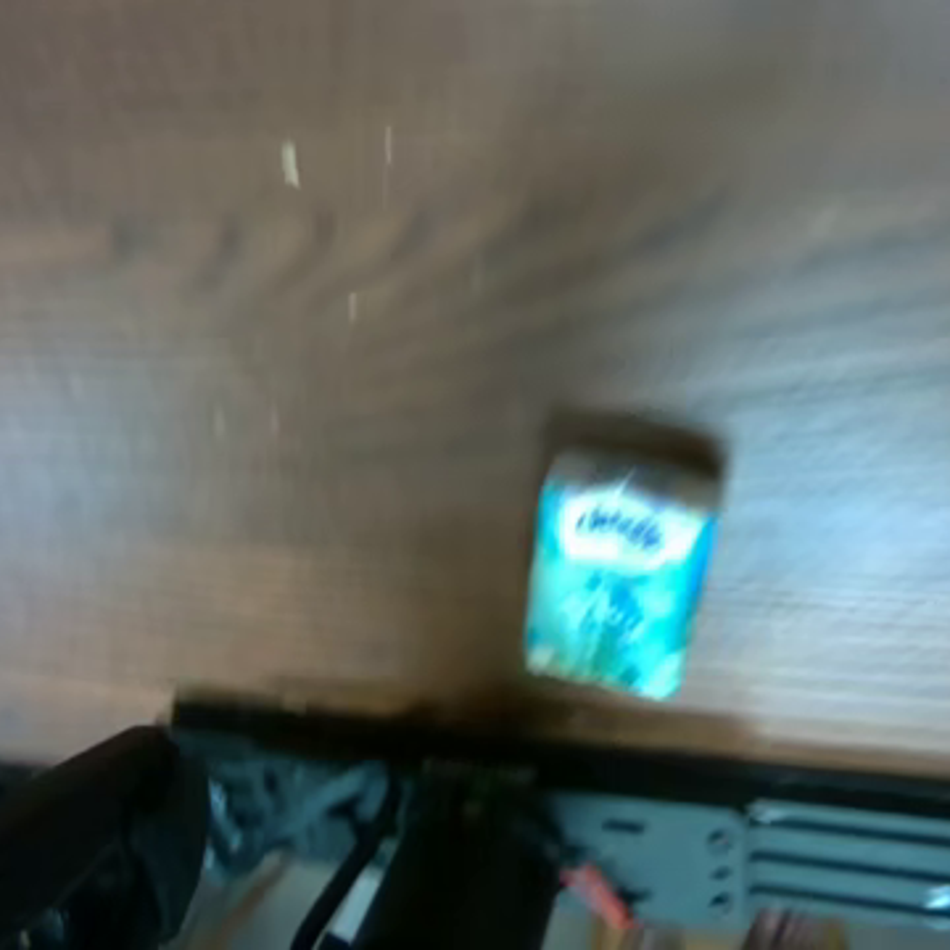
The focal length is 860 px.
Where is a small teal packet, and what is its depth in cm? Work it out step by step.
Location: (629, 513)
Endpoints: (533, 554), (701, 591)
Size in the image = sqrt((701 - 533)^2 + (591 - 554)^2) = 172 px
Actual size: about 5.1 cm
Distance = focal length * actual size / size in the image = 860 * 5.1 / 172 = 25.5 cm
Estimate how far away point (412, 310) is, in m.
0.26
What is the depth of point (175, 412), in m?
0.30
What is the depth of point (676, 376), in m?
0.25
